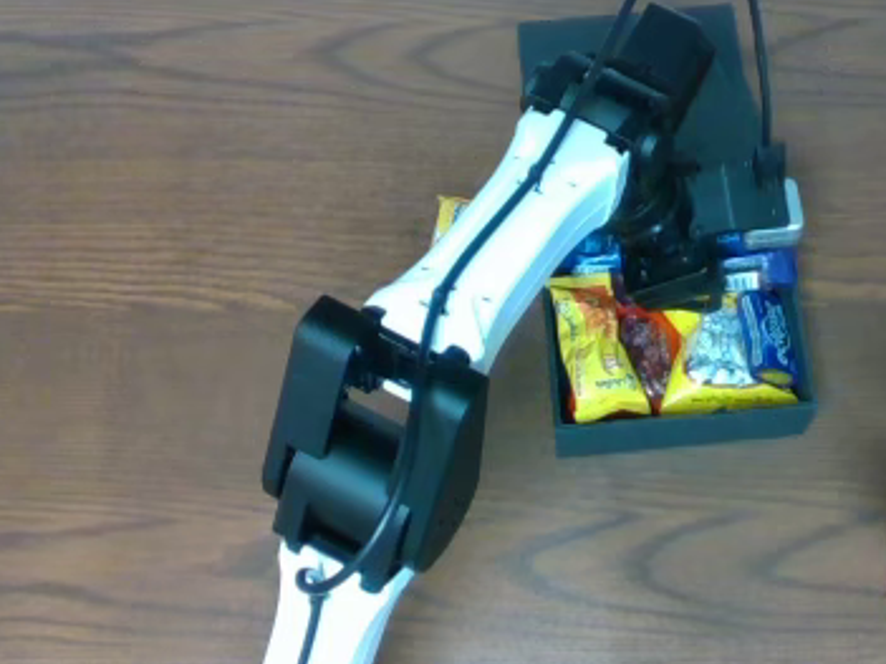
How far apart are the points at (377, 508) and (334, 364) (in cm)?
7.6
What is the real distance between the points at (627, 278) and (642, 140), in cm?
18.0
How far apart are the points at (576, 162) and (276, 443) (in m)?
0.215
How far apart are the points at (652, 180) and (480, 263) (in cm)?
16.4
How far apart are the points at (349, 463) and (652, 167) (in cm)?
25.3
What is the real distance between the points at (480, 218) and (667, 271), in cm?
23.8
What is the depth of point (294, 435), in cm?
55.4
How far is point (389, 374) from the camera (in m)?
0.561
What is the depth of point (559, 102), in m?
0.643
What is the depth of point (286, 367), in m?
0.538
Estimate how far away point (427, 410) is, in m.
0.522
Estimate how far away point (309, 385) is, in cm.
53.8
